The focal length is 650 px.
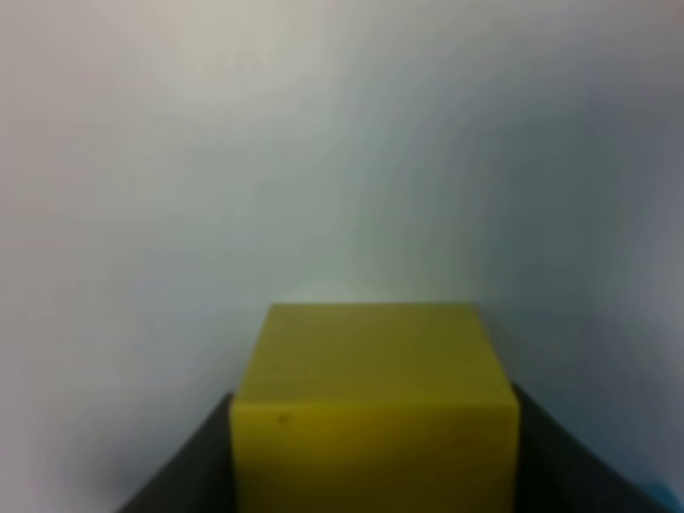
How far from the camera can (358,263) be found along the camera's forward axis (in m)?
0.132

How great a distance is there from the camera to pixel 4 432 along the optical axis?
14.0 centimetres

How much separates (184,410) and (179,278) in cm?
3.0

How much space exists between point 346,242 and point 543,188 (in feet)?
0.131

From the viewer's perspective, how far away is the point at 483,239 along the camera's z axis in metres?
0.131

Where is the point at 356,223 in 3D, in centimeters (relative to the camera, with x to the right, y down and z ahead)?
(0.2, -0.7, 13.0)

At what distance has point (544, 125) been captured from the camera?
4.91 inches

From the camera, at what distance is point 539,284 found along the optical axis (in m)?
0.133

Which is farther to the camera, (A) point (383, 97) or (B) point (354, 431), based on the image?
(A) point (383, 97)

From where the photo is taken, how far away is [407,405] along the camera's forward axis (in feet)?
0.306

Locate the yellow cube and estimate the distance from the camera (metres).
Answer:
(373, 429), 0.094 metres

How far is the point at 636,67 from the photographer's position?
12.2cm

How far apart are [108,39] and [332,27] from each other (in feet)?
0.135

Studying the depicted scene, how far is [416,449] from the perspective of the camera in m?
0.095

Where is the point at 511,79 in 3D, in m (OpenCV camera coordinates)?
(0.031, -0.033, 0.123)

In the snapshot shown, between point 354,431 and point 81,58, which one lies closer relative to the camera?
point 354,431

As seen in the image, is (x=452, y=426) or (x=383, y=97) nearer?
(x=452, y=426)
